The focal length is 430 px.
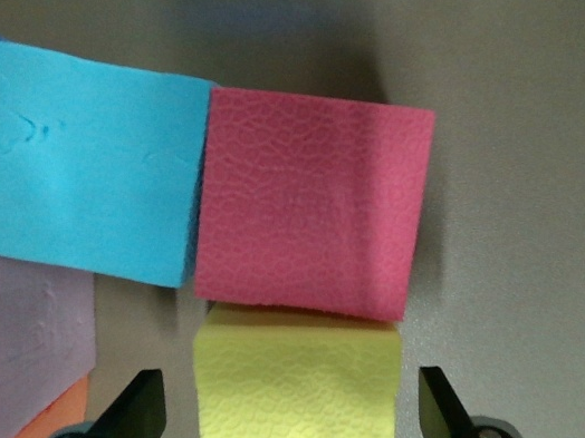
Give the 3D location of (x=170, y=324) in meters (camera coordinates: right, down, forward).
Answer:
(-0.052, 0.046, 0.189)

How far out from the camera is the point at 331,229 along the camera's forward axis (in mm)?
118

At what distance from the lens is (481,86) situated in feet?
0.55

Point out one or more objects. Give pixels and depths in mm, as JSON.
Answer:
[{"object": "yellow block", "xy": [296, 400], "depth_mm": 122}, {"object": "red block", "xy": [313, 211], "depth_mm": 118}]

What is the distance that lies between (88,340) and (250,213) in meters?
0.11

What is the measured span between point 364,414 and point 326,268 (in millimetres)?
43

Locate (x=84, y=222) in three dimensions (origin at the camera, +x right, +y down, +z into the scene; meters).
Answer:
(-0.058, 0.001, 0.124)

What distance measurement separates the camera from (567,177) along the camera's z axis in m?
0.17

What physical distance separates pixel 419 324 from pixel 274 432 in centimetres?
8.4

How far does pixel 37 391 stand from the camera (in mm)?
155

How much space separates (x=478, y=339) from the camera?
18.0cm

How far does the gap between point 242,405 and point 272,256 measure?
43 millimetres

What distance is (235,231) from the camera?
0.12 metres

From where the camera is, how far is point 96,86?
119mm

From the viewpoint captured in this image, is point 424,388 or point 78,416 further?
point 78,416

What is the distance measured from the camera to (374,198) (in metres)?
0.12

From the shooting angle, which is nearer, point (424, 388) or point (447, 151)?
point (424, 388)

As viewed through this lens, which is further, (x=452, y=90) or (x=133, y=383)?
(x=452, y=90)
